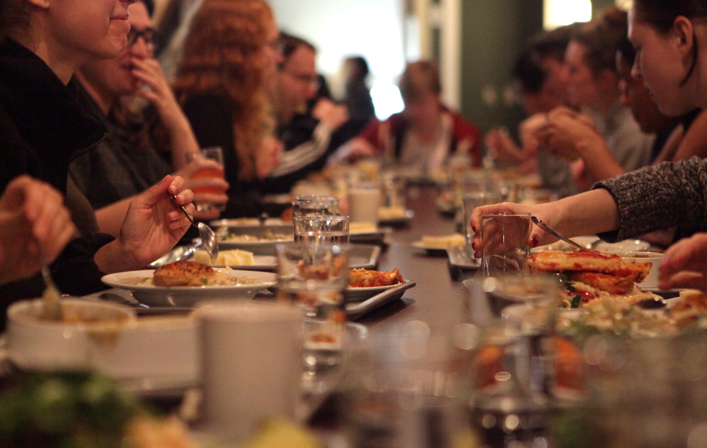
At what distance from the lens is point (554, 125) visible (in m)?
2.88

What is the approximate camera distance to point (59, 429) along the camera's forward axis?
25.8 inches

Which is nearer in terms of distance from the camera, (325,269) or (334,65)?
(325,269)

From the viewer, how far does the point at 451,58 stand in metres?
8.30

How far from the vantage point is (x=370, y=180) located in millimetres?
3975

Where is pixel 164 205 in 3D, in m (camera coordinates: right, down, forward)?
(-0.38, -0.04, 1.64)

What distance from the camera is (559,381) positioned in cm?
79

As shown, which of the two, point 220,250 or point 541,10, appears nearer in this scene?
point 220,250

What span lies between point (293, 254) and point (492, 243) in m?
0.59

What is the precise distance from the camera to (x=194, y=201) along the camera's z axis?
7.30 ft

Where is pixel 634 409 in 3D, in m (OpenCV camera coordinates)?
(0.21, 0.14, 0.61)

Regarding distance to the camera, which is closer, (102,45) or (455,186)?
(102,45)

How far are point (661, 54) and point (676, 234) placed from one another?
1.64 ft

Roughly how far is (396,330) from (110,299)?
20.5 inches

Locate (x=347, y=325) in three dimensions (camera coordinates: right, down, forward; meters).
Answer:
(-0.01, 0.14, 1.11)

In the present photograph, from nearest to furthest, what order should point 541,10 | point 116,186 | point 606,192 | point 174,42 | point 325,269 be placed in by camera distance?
point 325,269 < point 606,192 < point 116,186 < point 174,42 < point 541,10

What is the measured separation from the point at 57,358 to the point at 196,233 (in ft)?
5.19

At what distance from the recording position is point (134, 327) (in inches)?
33.9

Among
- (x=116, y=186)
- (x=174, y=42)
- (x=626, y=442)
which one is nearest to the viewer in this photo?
(x=626, y=442)

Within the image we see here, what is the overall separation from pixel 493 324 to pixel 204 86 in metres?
2.71

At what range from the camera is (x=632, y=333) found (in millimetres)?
971

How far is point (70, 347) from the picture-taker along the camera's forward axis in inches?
32.3

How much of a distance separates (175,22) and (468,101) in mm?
3204
